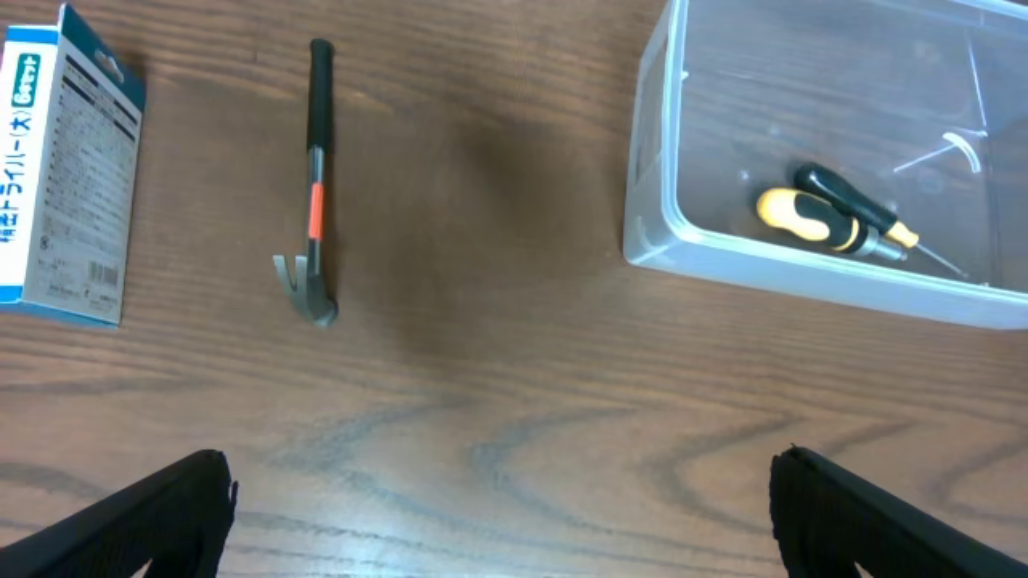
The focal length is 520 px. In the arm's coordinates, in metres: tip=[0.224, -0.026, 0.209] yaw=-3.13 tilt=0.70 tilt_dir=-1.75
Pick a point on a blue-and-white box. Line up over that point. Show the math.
Blue-and-white box: at (65, 167)
Spot straight below the gripper: (455, 430)
Gap right in the picture: about -0.194 m
Gap up in the picture: about 0.121 m
Picture right, in the arm's axes = (cos(yaw), sin(yaw)) = (cos(-3.13), sin(-3.13)) = (-1.000, -0.012)
Picture up, in the arm's axes = (-sin(yaw), cos(yaw)) = (0.012, -1.000)
Move = gap right * picture right + gap up * picture up = -0.194 * (-1.000, -0.012) + 0.121 * (0.012, -1.000) = (0.195, -0.119) m
New position = tip + move = (0.224, -0.026) + (0.195, -0.119) = (0.419, -0.145) m
Distance to move = sqrt(0.195^2 + (-0.119)^2) = 0.228 m
Lined up before the move (within 0.02 m)? 0.228 >= 0.02, so no
